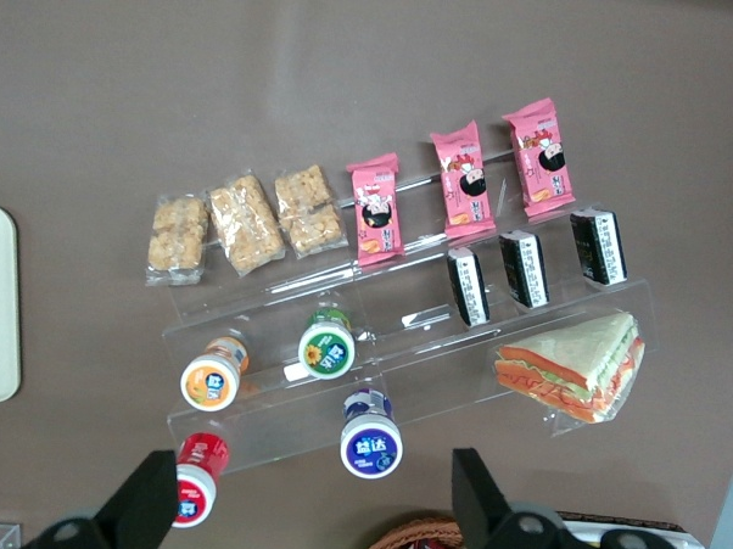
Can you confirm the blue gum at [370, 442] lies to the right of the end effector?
yep
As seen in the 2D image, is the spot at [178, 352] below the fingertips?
Nope.
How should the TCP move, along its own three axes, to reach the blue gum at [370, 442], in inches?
Using the gripper's own axes, the move from the fingertips to the blue gum at [370, 442] is 1.1in to the right, 4.3in down and 9.6in forward.
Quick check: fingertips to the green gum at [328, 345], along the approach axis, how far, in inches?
Measured along the approach axis, the fingertips are short of the green gum at [328, 345] by 11.8in.
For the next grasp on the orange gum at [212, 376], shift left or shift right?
To bring the tool in line with the orange gum at [212, 376], nudge it left.
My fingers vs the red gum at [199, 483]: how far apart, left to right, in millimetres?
The side-to-side move that centers the gripper on the red gum at [199, 483] is 125mm to the left.
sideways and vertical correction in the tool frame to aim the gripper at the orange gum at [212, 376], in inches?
Aligning the claw with the orange gum at [212, 376] in gripper coordinates takes 5.0in to the left and 2.7in down.
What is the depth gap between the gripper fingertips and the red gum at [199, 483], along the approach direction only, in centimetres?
The approach depth from the fingertips to the red gum at [199, 483] is about 24.4cm.
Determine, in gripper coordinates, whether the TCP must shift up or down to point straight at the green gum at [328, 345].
For pointing at the green gum at [328, 345], the required vertical shift in the gripper frame is down.
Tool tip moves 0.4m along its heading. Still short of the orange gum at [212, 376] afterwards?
nope
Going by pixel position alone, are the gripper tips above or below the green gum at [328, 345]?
In the 2D image, the gripper tips are below the green gum at [328, 345].
